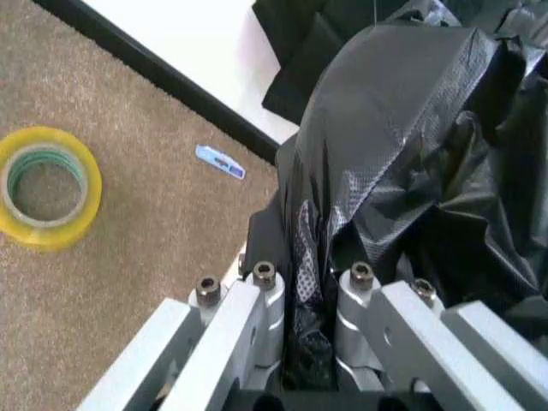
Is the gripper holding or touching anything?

Yes, it has some shiny black plastic material between its fingers.

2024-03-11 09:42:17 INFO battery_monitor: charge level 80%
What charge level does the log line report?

80%

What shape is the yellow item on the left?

It is a round ring with a hole in the middle.

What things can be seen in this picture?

There is a roll of tape, a small light blue object, black plastic material, a white surface with a black edge, a brown surface and the metal gripper.

What's the distance to pixel (299, 233) from the camera position?

approx. 0.104 meters

Tell me the distance from the viewpoint to the yellow tape roll at pixel (47, 184).

approx. 0.375 meters

